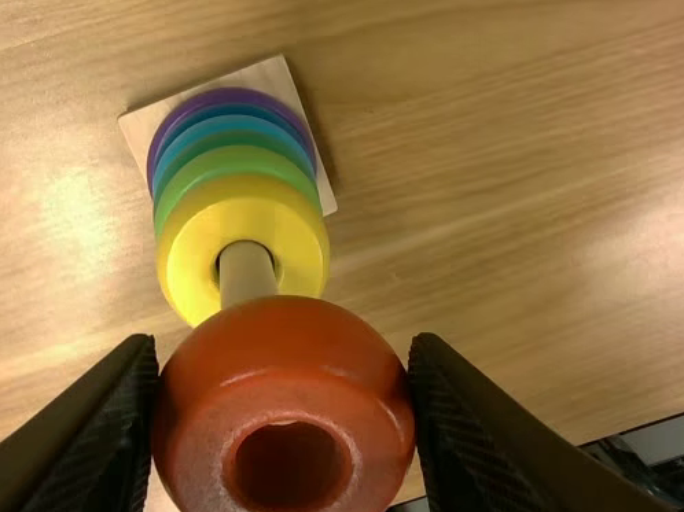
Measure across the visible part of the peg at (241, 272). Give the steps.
Physical span ≈ 1.4 cm
Edge pixels: (218, 277), (272, 267)
Span in pixels = √((272 − 218)² + (277 − 267)²) = 55 px
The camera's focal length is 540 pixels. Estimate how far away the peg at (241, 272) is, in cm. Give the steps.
Distance from the camera = focal length × physical span ÷ span in pixels = 540 × 1.4 ÷ 55 = 13.7 cm
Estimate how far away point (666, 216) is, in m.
0.32
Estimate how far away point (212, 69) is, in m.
0.27
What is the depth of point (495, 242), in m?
0.31
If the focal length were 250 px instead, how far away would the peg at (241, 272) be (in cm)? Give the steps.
Distance from the camera = focal length × physical span ÷ span in pixels = 250 × 1.4 ÷ 55 = 6.4 cm
